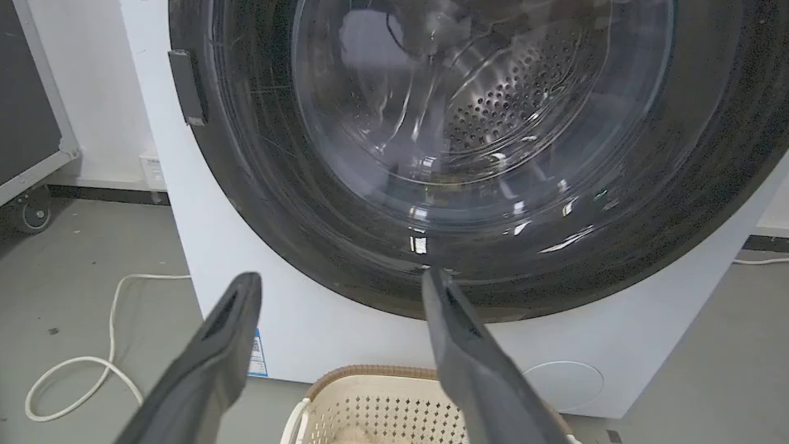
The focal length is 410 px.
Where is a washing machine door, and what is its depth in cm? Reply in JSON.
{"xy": [257, 180], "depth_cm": 38.8}
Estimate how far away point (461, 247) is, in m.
0.408
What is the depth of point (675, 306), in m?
0.441
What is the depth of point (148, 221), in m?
1.086
